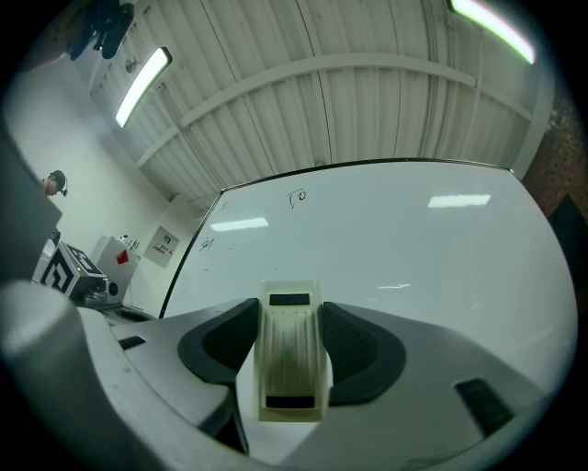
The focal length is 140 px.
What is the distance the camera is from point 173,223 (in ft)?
6.402

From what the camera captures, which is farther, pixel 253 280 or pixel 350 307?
pixel 253 280

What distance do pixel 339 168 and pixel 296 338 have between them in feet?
1.285

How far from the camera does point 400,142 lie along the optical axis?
1.099 metres

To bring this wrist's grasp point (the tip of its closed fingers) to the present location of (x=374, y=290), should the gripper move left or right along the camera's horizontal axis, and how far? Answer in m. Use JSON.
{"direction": "right", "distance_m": 0.118}

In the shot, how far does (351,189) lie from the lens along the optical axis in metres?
0.295

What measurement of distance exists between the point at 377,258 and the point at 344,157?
1558 millimetres

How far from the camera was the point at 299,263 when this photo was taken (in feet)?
0.752

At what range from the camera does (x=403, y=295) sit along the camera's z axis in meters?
0.152

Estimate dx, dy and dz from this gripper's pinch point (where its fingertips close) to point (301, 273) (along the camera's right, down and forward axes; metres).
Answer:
(0.019, 0.010, 0.111)

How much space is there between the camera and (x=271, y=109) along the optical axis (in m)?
1.057

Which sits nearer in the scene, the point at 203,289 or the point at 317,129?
the point at 203,289

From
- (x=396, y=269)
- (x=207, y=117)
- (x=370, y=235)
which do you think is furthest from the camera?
(x=207, y=117)

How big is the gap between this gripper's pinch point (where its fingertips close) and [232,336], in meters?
0.052

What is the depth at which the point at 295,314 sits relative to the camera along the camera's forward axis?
0.095m

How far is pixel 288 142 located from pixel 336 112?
56.7cm

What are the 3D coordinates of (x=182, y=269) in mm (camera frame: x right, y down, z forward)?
(-301, 96, 308)

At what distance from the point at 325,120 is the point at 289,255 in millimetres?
1452

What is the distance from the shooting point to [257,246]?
278 mm

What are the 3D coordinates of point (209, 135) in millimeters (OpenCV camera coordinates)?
(-1001, -1168, 1289)

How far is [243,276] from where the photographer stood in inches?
9.65

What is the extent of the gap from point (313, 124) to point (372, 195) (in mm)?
1328

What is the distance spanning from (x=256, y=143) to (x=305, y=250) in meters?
1.607

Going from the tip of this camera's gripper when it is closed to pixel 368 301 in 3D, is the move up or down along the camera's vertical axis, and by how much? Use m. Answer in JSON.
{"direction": "down", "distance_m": 0.037}

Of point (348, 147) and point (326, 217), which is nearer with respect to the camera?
point (326, 217)

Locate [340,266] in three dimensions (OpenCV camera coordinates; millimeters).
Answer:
(71, 49, 205)

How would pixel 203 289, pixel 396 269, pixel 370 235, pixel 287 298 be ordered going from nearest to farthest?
pixel 287 298 < pixel 396 269 < pixel 370 235 < pixel 203 289
